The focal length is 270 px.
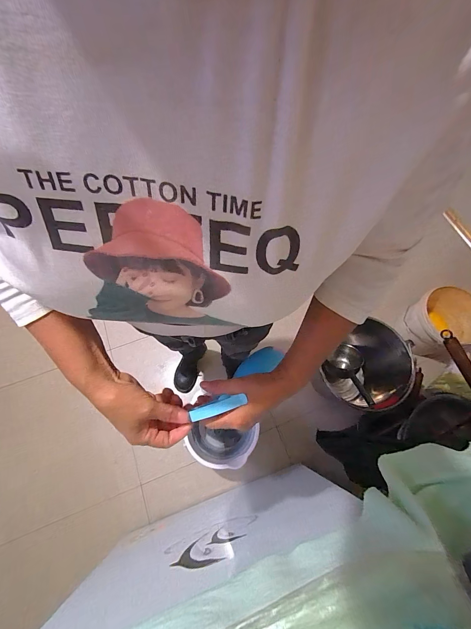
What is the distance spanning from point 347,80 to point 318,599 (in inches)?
20.09

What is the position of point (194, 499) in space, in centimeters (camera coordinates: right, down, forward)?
(-16.1, 73.2, 107.1)

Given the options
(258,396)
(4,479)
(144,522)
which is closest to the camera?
(258,396)

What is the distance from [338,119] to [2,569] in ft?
5.42

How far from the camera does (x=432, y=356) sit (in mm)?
1133

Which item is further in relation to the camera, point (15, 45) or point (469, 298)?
point (469, 298)

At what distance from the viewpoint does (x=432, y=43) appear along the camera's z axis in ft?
0.38

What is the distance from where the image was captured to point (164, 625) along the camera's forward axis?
39.9 cm

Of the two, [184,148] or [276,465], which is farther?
[276,465]

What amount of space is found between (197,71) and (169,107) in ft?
0.06

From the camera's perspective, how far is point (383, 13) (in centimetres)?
10.9

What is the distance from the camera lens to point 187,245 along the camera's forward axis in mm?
170

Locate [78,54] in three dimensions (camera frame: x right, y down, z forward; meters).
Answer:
(-0.068, -0.112, 0.117)

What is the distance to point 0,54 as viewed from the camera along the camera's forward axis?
116mm

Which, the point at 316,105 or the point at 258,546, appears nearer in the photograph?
the point at 316,105

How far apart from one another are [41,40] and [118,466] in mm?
1323

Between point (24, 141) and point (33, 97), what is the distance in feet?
0.07

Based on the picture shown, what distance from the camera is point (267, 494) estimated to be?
3.419 feet

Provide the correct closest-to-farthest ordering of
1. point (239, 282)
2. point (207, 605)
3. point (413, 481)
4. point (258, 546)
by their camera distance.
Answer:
point (239, 282) < point (207, 605) < point (413, 481) < point (258, 546)

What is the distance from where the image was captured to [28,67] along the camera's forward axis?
0.390ft

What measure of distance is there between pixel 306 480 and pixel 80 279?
1116mm

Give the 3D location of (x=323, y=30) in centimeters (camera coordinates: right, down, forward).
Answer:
(3.6, -11.7, 11.1)

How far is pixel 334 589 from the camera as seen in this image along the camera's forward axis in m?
0.35
